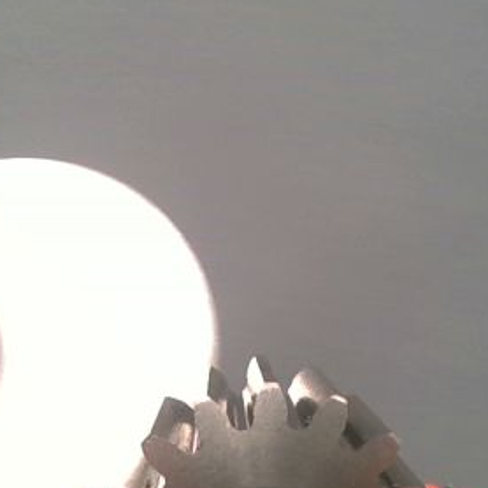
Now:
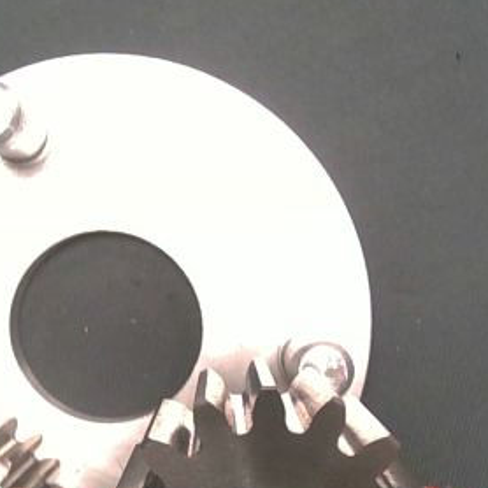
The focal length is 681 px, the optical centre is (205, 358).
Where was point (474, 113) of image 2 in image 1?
[261, 156]
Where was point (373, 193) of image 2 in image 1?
[199, 221]
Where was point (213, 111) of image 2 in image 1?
[75, 180]
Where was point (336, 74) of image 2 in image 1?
[160, 144]
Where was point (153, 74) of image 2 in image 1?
[30, 161]
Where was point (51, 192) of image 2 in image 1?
out of view
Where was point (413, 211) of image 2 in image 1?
[229, 229]
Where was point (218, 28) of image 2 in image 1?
[74, 126]
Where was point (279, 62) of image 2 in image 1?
[120, 142]
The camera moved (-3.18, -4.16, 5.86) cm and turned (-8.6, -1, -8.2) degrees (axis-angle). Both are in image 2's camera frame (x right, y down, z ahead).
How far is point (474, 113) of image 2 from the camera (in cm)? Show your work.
In image 1: (261, 156)
Lens distortion: small
With the camera's turn undone = (261, 156) rotated by (8.6, 1, 8.2) degrees = (314, 50)
Disparity in x = 314 - 474 = -160 px
Pixels from centre = 314 - 205 = 109 px
Depth = (focal length · move right - pixels from centre · move ahead) / disparity = (681 · (-3.18) - 109 · 5.86) / (-160) = (-2165.58 - 638.74) / (-160) = -2804.32 / (-160) = 17.5 cm
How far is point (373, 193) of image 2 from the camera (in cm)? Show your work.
In image 1: (199, 221)
Lens distortion: small
With the camera's turn undone = (199, 221) rotated by (8.6, 1, 8.2) degrees = (239, 112)
Disparity in x = 239 - 373 = -134 px
Pixels from centre = 239 - 205 = 34 px
Depth = (focal length · move right - pixels from centre · move ahead) / disparity = (681 · (-3.18) - 34 · 5.86) / (-134) = (-2165.58 - 199.24) / (-134) = -2364.82 / (-134) = 17.6 cm
